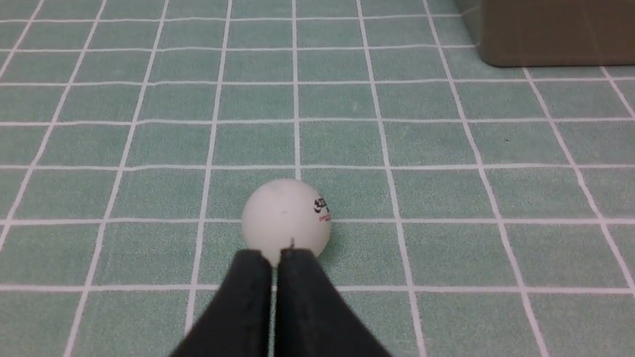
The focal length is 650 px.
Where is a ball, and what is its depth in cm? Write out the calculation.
Position in the image: (287, 210)
Edges: (242, 232), (329, 208)
Span in the image = √((329 - 242)² + (232 - 208)²) = 90 px
True span ≈ 3.8 cm
Depth = focal length × true span / span in the image = 650 × 3.8 / 90 = 27.4 cm
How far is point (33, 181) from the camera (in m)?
0.330
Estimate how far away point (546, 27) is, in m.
0.363
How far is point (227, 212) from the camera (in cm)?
31.0
